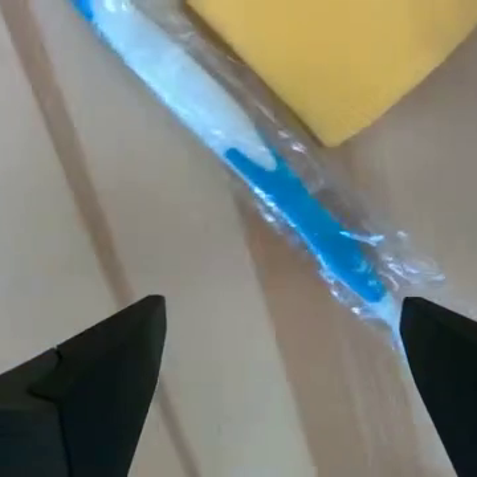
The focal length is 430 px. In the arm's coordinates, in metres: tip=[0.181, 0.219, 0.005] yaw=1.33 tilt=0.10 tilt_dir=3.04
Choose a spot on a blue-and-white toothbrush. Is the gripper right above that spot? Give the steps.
Blue-and-white toothbrush: pixel (286, 200)
Spot straight below the gripper: (280, 288)
Gap right in the image ≈ 0.001 m
Gap up in the image ≈ 0.027 m
Image right, in the arm's axes = (cos(yaw), sin(yaw)) = (cos(1.33), sin(1.33)) = (0.238, 0.971)
Image up, in the arm's axes = (-sin(yaw), cos(yaw)) = (-0.971, 0.238)
Move = gap right × image right + gap up × image up = 0.001 × (0.238, 0.971) + 0.027 × (-0.971, 0.238) = (-0.026, 0.007) m
New position = tip + move = (0.181, 0.219) + (-0.026, 0.007) = (0.155, 0.226) m
Length of the move = √((-0.026)² + 0.007²) = 0.027 m
Lined up (within 0.02 m)? 0.027 ≥ 0.02, so no
